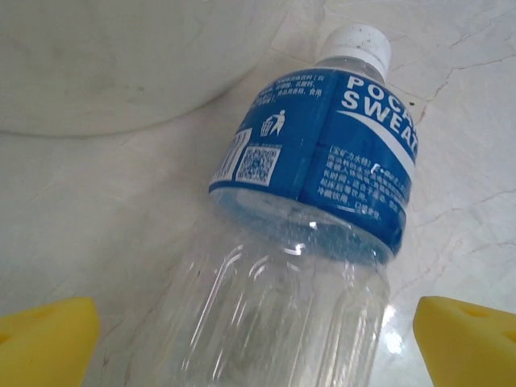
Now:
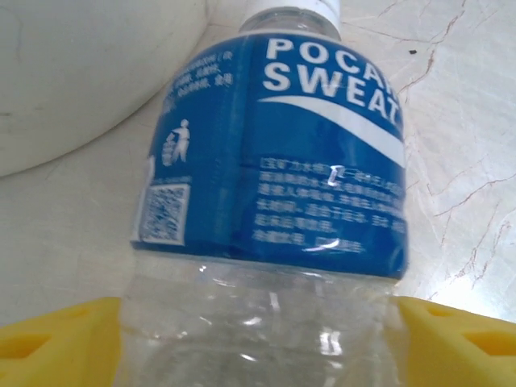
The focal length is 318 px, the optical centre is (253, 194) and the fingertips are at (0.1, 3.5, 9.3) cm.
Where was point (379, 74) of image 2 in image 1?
[410, 118]
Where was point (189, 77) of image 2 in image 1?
[290, 85]
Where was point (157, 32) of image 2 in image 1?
[250, 50]
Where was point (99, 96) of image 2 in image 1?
[195, 89]
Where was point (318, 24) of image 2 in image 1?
[371, 74]
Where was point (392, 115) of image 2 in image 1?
[412, 146]
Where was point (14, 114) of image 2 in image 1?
[145, 89]
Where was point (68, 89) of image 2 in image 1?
[186, 79]
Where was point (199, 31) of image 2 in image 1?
[263, 52]
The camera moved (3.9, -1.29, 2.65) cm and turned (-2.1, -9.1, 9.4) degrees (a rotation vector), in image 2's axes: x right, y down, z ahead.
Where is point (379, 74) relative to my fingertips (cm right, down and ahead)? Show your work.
In image 1: (410, 118)
Lens distortion: small
With the camera's turn undone = (410, 118) rotated by (2.1, 9.1, -9.4) degrees = (463, 66)
Parallax in x = 463 − 379 = 84 px
Pixels from centre = 463 − 253 = 210 px
Depth = (focal length × move right − pixels from centre × move ahead) ÷ parallax = (318 × 3.9 − 210 × 2.65) ÷ 84 = (1240.2 − 556.5) ÷ 84 = 683.7 ÷ 84 = 8.1 cm
Right of the camera = (x − centre x) × depth ÷ focal length = (379 − 253) × 8.1 ÷ 318 = 3.2 cm
Down from the camera = (y − centre y) × depth ÷ focal length = (74 − 194) × 8.1 ÷ 318 = -3.1 cm
From the fingertips = (right, down, depth) − fingertips = (3.2, -3.1, 8.1) − (0.1, 3.5, 9.3) = (3.1, -6.6, -1.2) cm
Between the fingers? no
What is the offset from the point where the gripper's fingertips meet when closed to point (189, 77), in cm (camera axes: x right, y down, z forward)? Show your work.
In image 1: (290, 85)
Lens distortion: small
With the camera's turn undone = (290, 85) rotated by (2.1, 9.1, -9.4) degrees = (323, 60)
Parallax in x = 323 − 189 = 134 px
Pixels from centre = 323 − 253 = 70 px
Depth = (focal length × move right − pixels from centre × move ahead) ÷ parallax = (318 × 3.9 − 70 × 2.65) ÷ 134 = (1240.2 − 185.5) ÷ 134 = 1054.7 ÷ 134 = 7.9 cm
Right of the camera = (x − centre x) × depth ÷ focal length = (189 − 253) × 7.9 ÷ 318 = -1.6 cm
Down from the camera = (y − centre y) × depth ÷ focal length = (77 − 194) × 7.9 ÷ 318 = -2.9 cm
From the fingertips = (right, down, depth) − fingertips = (-1.6, -2.9, 7.9) − (0.1, 3.5, 9.3) = (-1.7, -6.4, -1.4) cm
Between the fingers? no
